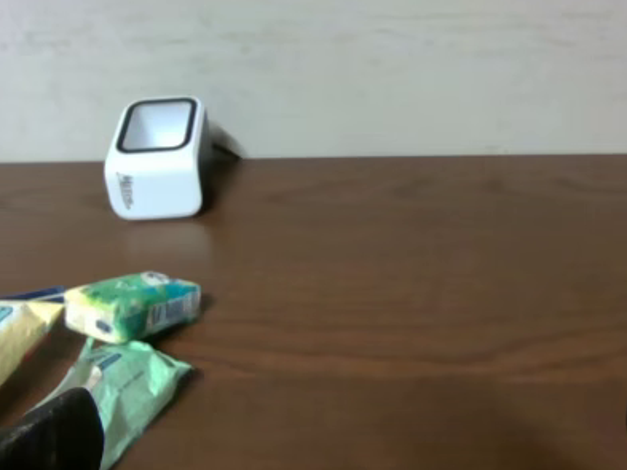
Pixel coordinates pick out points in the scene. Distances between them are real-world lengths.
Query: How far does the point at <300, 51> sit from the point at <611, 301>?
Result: 38.1 cm
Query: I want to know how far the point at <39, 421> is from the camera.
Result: 8.0 cm
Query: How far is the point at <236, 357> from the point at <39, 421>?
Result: 26.9 cm
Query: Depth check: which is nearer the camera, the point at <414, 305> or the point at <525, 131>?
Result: the point at <414, 305>
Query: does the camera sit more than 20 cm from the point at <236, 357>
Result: yes
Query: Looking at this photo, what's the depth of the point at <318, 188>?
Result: 54.2 cm
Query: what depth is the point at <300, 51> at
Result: 54.5 cm
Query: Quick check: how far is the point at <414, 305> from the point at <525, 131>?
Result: 29.3 cm
